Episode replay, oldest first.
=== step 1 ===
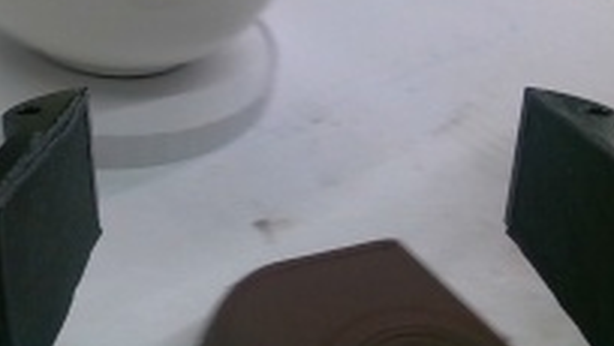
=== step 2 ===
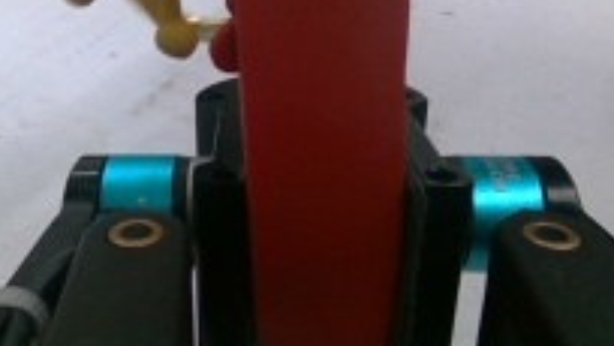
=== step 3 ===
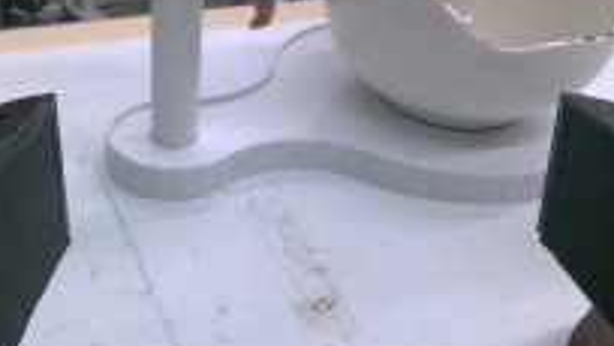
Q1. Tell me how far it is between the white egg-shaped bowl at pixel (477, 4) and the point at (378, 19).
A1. Around 11.5 centimeters.

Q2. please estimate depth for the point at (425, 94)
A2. The camera is 29.1 centimeters from the point at (425, 94).

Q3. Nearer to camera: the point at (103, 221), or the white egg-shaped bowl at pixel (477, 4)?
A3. The point at (103, 221) is the nearer one.

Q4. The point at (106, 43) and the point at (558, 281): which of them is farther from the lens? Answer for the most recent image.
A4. Looks like the point at (106, 43).

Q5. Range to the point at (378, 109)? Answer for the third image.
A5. Around 32.6 centimeters.

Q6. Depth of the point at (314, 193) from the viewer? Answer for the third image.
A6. It's about 28.6 centimeters away.

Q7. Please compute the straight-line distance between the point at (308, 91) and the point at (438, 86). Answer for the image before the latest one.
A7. I get 22.2 centimeters.

